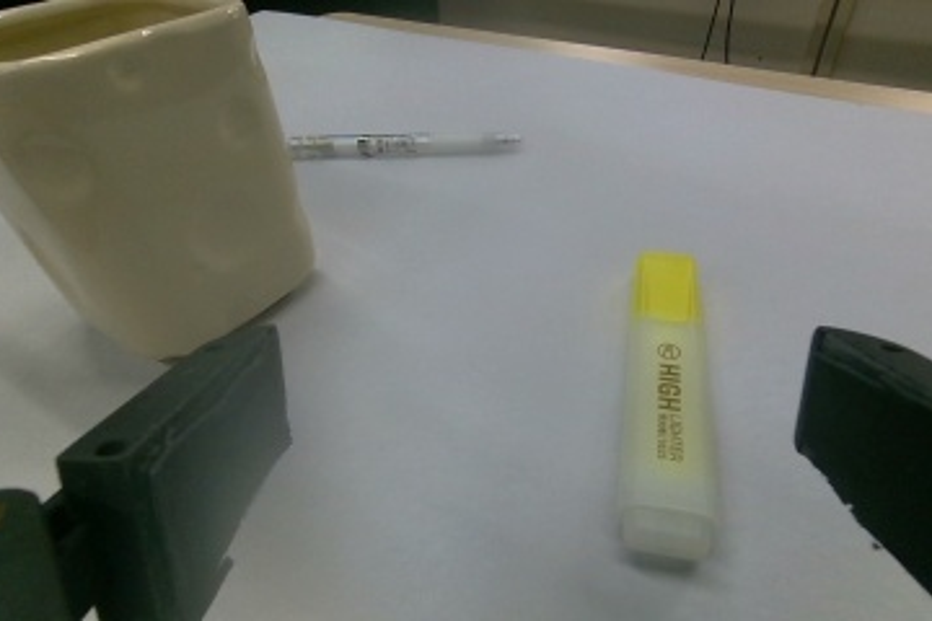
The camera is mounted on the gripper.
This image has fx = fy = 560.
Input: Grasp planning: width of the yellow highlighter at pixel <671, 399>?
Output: 2.4 centimeters
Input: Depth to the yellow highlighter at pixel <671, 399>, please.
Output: 16.4 centimeters
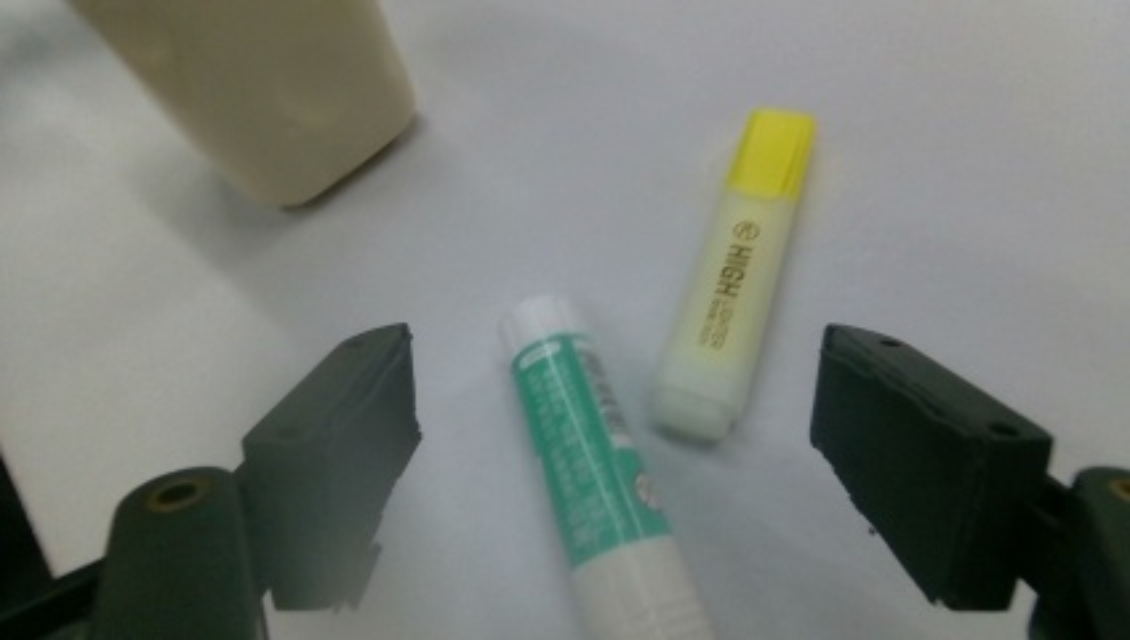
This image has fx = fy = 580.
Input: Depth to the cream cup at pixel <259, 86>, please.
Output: 18.6 centimeters
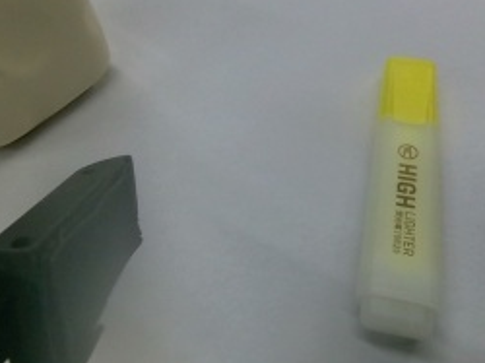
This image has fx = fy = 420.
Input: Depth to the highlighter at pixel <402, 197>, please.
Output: 14.5 centimeters
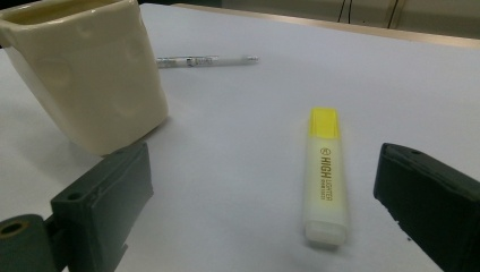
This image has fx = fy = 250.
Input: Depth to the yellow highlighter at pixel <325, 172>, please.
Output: 16.1 centimeters
